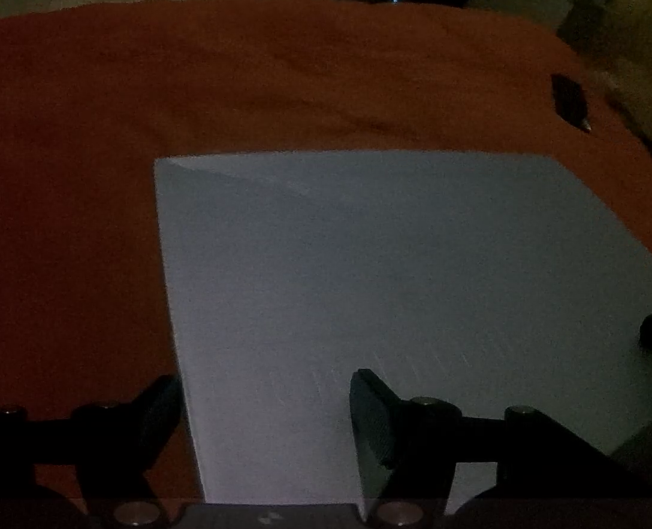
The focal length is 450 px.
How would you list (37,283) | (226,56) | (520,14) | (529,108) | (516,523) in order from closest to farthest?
(516,523) < (37,283) < (226,56) < (529,108) < (520,14)

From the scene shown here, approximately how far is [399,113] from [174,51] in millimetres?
298

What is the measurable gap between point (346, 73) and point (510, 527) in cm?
59.0

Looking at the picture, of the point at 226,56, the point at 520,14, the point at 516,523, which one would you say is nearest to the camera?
the point at 516,523

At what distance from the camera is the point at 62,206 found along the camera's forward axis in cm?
35.0

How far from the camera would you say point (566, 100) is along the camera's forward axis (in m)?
0.725

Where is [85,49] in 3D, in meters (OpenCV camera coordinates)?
(-0.304, -0.288, 0.478)

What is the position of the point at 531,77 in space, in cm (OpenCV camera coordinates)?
(39.6, -35.1, 73.5)

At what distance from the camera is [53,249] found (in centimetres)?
32.6

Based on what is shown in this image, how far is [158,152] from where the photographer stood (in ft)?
1.346

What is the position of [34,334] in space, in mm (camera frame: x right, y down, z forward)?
(-219, 52, 286)

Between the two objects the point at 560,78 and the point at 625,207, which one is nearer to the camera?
the point at 625,207

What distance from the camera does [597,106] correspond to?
77.7cm

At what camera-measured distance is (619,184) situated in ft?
2.074

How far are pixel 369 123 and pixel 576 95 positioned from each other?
53.9 centimetres

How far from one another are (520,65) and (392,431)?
0.855 metres

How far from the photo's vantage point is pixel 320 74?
55.1 centimetres

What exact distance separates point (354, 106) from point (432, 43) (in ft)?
0.940

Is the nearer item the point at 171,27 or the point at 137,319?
the point at 137,319

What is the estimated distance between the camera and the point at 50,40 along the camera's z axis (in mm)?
475

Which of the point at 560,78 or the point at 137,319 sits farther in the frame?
the point at 560,78

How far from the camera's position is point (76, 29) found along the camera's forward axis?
1.637 feet

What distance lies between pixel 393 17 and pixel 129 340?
693mm
